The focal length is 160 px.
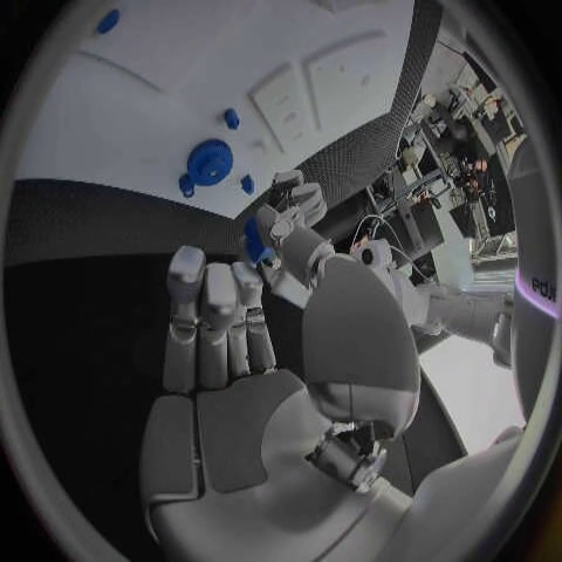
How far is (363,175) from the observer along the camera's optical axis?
423 millimetres

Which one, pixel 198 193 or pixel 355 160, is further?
pixel 355 160

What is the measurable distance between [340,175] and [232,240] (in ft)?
1.13

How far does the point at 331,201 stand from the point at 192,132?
0.52 meters

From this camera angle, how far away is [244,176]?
237 millimetres

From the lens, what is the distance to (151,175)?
0.14 meters

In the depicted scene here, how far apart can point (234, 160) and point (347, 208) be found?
1.23m

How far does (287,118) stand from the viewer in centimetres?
16.2

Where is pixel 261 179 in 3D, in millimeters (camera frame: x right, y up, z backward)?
(-27, 148, -268)

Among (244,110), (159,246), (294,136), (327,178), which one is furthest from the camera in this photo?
(327,178)

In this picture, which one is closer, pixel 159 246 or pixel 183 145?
pixel 183 145

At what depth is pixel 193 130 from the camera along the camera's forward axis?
0.416 feet

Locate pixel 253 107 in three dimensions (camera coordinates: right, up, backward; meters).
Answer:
(-0.026, 0.155, -0.135)

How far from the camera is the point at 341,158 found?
0.30 metres

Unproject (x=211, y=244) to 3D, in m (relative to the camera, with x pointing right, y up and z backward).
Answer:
(-0.176, 0.077, -0.401)

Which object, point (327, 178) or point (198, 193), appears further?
point (327, 178)

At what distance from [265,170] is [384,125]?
0.28m

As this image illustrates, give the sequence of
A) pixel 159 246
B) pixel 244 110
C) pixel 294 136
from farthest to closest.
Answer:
1. pixel 159 246
2. pixel 294 136
3. pixel 244 110

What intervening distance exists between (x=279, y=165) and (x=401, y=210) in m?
1.14

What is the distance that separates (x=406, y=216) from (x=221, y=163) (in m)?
1.25

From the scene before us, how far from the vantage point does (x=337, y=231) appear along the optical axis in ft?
4.32

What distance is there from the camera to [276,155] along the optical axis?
22.6 centimetres

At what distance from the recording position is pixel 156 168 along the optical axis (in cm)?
13.6
